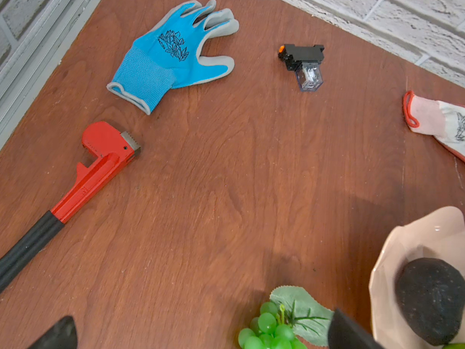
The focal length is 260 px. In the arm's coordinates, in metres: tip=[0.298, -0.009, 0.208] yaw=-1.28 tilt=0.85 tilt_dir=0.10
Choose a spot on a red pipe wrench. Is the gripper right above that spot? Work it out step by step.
Red pipe wrench: pixel (67, 208)
Going straight down, the gripper lands at: (167, 293)
Offset right in the picture ≈ -0.113 m
Offset up in the picture ≈ 0.081 m
Picture right, in the arm's axes = (cos(yaw), sin(yaw)) = (cos(-1.28), sin(-1.28)) = (0.287, -0.958)
Picture up, in the arm's axes = (-sin(yaw), cos(yaw)) = (0.958, 0.287)
Move = offset right · picture right + offset up · picture up = -0.113 · (0.287, -0.958) + 0.081 · (0.958, 0.287) = (0.045, 0.132) m
Goal = tip + move = (0.298, -0.009) + (0.045, 0.132) = (0.343, 0.123) m
Distance to move = √(0.045² + 0.132²) = 0.139 m
Lined up (within 0.02 m)? 0.139 ≥ 0.02, so no
